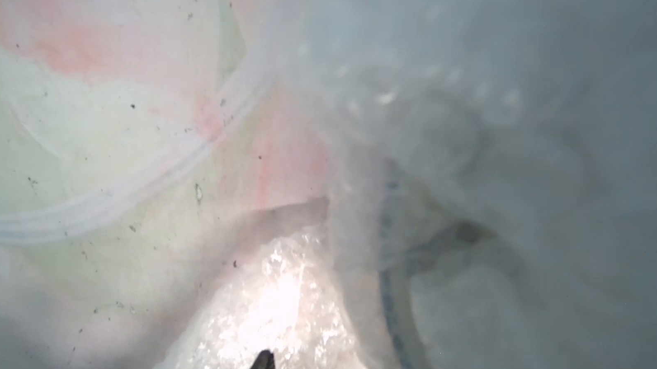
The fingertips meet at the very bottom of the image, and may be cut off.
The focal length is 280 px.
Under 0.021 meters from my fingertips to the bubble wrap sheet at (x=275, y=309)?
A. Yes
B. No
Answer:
B.
